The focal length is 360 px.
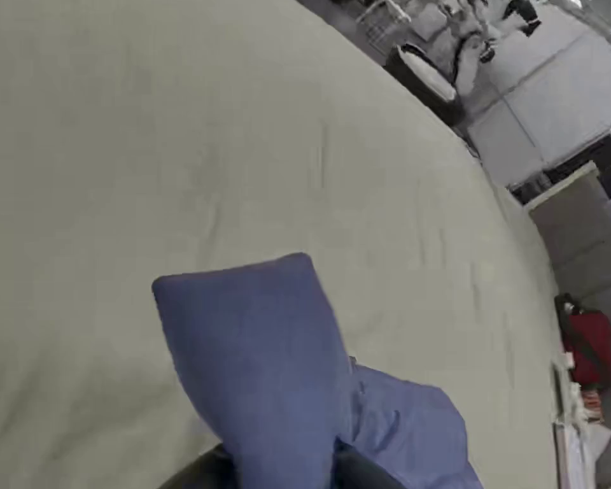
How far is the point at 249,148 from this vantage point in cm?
42.0

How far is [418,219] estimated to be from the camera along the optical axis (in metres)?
0.595

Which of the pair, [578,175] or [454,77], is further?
[454,77]

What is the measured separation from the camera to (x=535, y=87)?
2.740 m

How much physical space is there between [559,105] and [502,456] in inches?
125.60

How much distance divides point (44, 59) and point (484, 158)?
3457mm

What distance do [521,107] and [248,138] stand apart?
337.3 centimetres

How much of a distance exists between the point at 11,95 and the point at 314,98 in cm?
46.6

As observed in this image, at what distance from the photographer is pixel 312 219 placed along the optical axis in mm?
417

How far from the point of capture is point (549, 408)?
61.4 centimetres

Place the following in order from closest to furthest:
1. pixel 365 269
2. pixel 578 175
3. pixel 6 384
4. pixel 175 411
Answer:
1. pixel 6 384
2. pixel 175 411
3. pixel 365 269
4. pixel 578 175

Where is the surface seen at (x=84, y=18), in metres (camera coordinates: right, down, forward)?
(-0.294, -0.317, 0.374)

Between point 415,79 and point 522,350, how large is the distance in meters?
2.208

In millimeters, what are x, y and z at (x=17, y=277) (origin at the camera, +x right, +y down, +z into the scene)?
(-200, 19, 199)

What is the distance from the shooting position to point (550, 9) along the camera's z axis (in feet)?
8.903

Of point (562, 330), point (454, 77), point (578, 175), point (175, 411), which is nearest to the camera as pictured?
point (175, 411)

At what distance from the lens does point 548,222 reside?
126.5 centimetres

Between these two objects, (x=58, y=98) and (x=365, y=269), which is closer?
(x=58, y=98)

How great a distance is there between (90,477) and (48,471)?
1.06 inches

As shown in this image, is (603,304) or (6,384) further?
(603,304)

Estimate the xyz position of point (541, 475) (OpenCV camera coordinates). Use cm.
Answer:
(44.9, 41.5, 48.8)

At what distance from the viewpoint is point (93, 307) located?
8.85 inches

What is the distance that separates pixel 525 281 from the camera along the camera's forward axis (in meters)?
0.845
